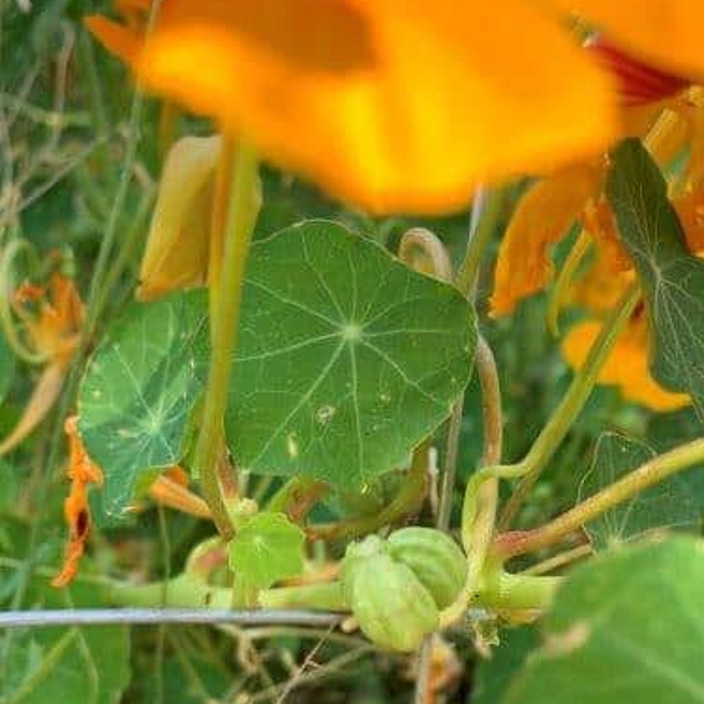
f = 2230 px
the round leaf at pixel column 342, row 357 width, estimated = 3.2 cm.
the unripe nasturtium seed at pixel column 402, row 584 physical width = 1.4 cm.
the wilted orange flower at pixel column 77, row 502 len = 2.3 cm.
